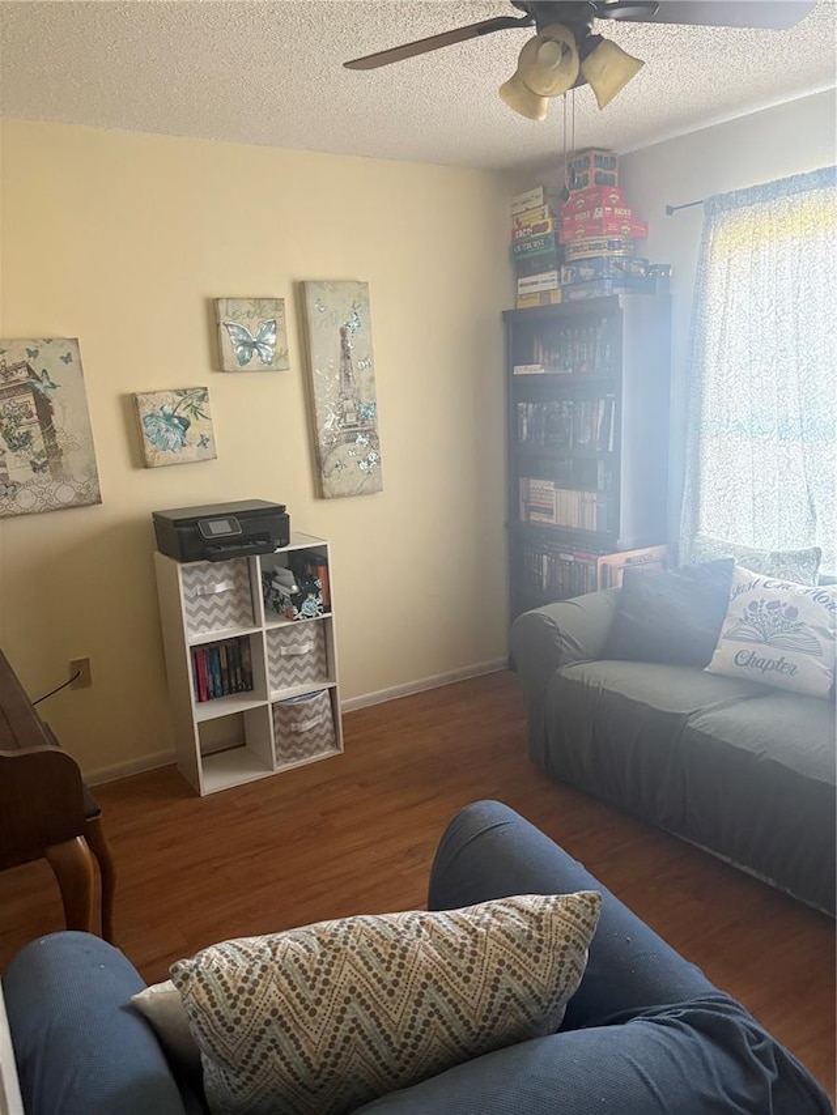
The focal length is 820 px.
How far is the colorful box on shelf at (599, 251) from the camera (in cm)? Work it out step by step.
Edge pixels: (563, 252), (635, 245)
Real span ≈ 30.9 cm
Span in pixels = sqrt((635 - 563)^2 + (252 - 245)^2) = 72 px
Depth = focal length * real span / span in pixels = 820 * 30.9 / 72 = 351.9 cm
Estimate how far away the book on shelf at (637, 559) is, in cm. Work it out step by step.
Edge pixels: (596, 573), (668, 558)
Real span ≈ 32.6 cm
Span in pixels = sqrt((668 - 596)^2 + (573 - 558)^2) = 74 px
Depth = focal length * real span / span in pixels = 820 * 32.6 / 74 = 361.2 cm
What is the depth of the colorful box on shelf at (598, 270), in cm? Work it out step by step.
Edge pixels: (560, 270), (646, 269)
Real span ≈ 36.6 cm
Span in pixels = sqrt((646 - 560)^2 + (270 - 269)^2) = 86 px
Depth = focal length * real span / span in pixels = 820 * 36.6 / 86 = 349.0 cm
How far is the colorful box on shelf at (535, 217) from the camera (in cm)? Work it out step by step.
Edge pixels: (511, 223), (553, 212)
Real span ≈ 19.8 cm
Span in pixels = sqrt((553 - 511)^2 + (223 - 212)^2) = 43 px
Depth = focal length * real span / span in pixels = 820 * 19.8 / 43 = 377.6 cm
